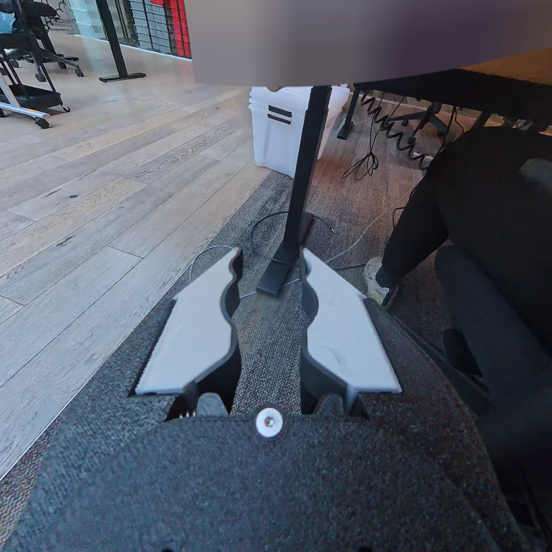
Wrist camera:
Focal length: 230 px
**What's the range from the camera to the spot at <401, 313>?**
85.2 cm

**Estimate how far from the lens the spot at <273, 334> is.**
73.6 cm

**what is distance of the spot at <529, 384> to the camera**
24.3 cm

**What's the camera's distance to the spot at <250, 329>?**
74.0 cm

**How much distance separates the camera from the spot at <132, 471>?**
4.5 cm

**Give me the direct distance from the spot at <529, 384> to the spot at <250, 329>.**
60.9 cm

